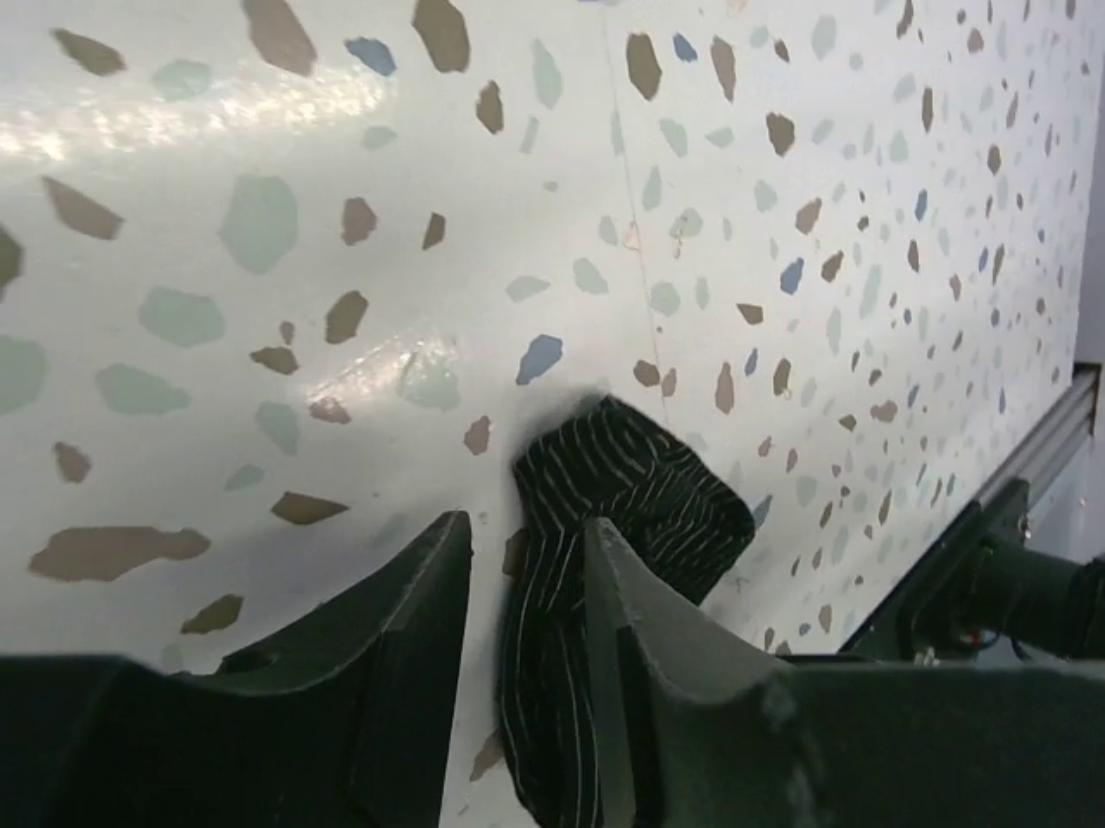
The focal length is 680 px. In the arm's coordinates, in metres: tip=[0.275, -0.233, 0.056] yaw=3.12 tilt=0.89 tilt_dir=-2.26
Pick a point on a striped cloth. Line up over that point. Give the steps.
Striped cloth: at (608, 464)
Spot straight below the gripper: (428, 483)
Offset right in the image: about 0.051 m
Offset up in the image: about 0.001 m
Image right, in the arm's axes = (cos(yaw), sin(yaw)) = (cos(3.12), sin(3.12)) = (-1.000, 0.022)
Image up, in the arm's axes = (-sin(yaw), cos(yaw)) = (-0.022, -1.000)
Move = offset right * image right + offset up * image up = 0.051 * (-1.000, 0.022) + 0.001 * (-0.022, -1.000) = (-0.051, 0.000) m
New position = tip + move = (0.275, -0.233) + (-0.051, 0.000) = (0.224, -0.233) m
Length of the move = sqrt((-0.051)^2 + 0.000^2) = 0.051 m
Lined up to begin with (within 0.02 m)? 0.051 >= 0.02, so no
